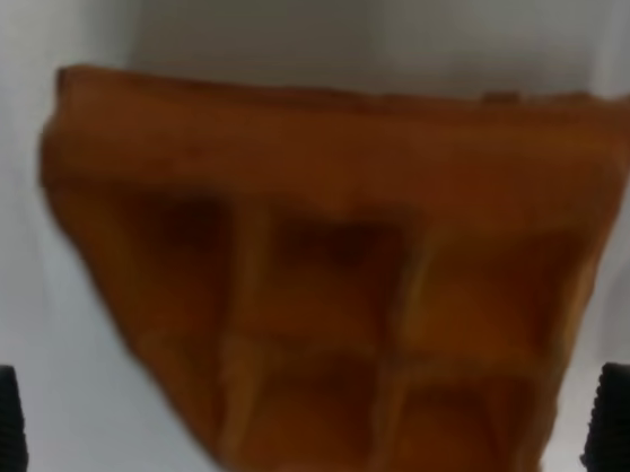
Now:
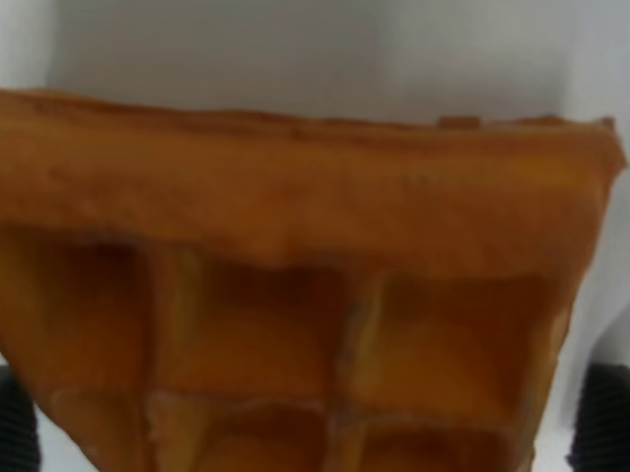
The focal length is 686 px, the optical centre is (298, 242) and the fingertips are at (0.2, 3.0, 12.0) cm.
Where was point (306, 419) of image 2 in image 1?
[354, 366]
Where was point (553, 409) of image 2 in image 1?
[576, 367]
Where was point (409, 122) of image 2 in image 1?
[456, 97]
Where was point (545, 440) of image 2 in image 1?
[567, 403]
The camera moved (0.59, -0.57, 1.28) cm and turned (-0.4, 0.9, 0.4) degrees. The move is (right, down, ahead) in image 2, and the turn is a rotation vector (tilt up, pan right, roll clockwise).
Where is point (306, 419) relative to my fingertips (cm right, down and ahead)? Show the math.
In image 1: (354, 366)
Lens distortion: small
With the camera's turn undone = (354, 366) rotated by (0.4, -0.9, -0.4) degrees = (344, 361)
Disparity in y = 361 - 419 = -58 px
Pixels from centre = 361 - 242 = 119 px
Depth = (focal length * move down - pixels from centre * move ahead) / disparity = (686 * (-0.57) - 119 * 1.28) / (-58) = (-391.02 - 152.32) / (-58) = -543.34 / (-58) = 9.4 cm
Right of the camera = (x - centre x) * depth / focal length = (306 - 298) * 9.4 / 686 = 0.1 cm
Down from the camera = (y - centre y) * depth / focal length = (419 - 242) * 9.4 / 686 = 2.4 cm
From the fingertips = (right, down, depth) - fingertips = (0.1, 2.4, 9.4) - (0.2, 3.0, 12.0) = (-0.1, -0.6, -2.6) cm
Between the fingers? maybe
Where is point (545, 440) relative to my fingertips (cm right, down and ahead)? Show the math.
In image 1: (567, 403)
Lens distortion: small
With the camera's turn undone = (567, 403) rotated by (0.4, -0.9, -0.4) degrees = (555, 395)
Disparity in y = 395 - 440 = -45 px
Pixels from centre = 395 - 242 = 153 px
Depth = (focal length * move down - pixels from centre * move ahead) / disparity = (686 * (-0.57) - 153 * 1.28) / (-45) = (-391.02 - 195.84) / (-45) = -586.86 / (-45) = 13.0 cm
Right of the camera = (x - centre x) * depth / focal length = (545 - 298) * 13.0 / 686 = 4.7 cm
Down from the camera = (y - centre y) * depth / focal length = (440 - 242) * 13.0 / 686 = 3.8 cm
From the fingertips = (right, down, depth) - fingertips = (4.7, 3.8, 13.0) - (0.2, 3.0, 12.0) = (4.5, 0.8, 1.0) cm
Between the fingers? maybe
